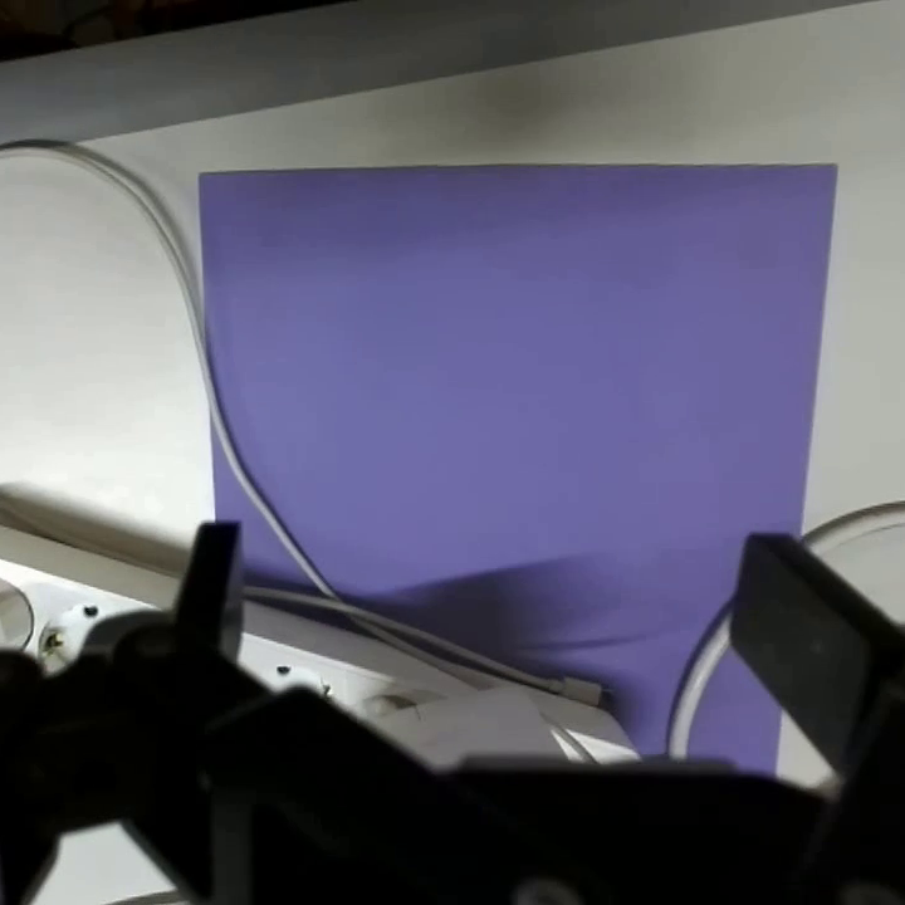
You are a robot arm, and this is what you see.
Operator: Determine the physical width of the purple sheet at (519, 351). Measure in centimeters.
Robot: 24.8 centimeters
